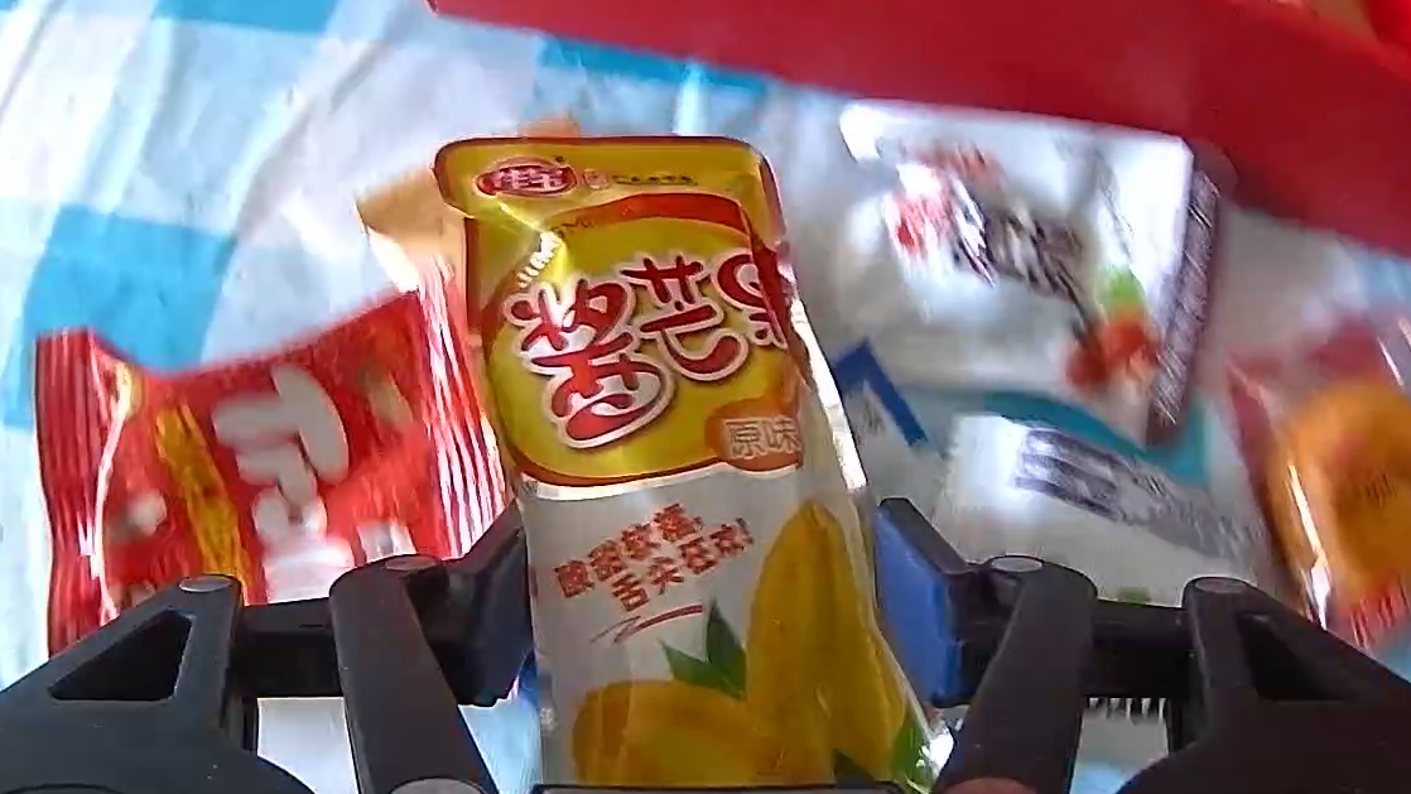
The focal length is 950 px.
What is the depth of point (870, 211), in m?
0.196
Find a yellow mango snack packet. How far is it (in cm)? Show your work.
Pixel: (669, 422)
Endpoints: (519, 501), (851, 439)
Size in the image = √((851 - 519)² + (501 - 439)²) = 338 px
True size ≈ 5.3 cm
Distance from the camera = focal length × true size / size in the image = 950 × 5.3 / 338 = 14.9 cm
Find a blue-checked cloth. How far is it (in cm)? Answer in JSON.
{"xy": [192, 46], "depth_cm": 20.5}
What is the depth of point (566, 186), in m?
0.163
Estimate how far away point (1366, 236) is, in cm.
20.2
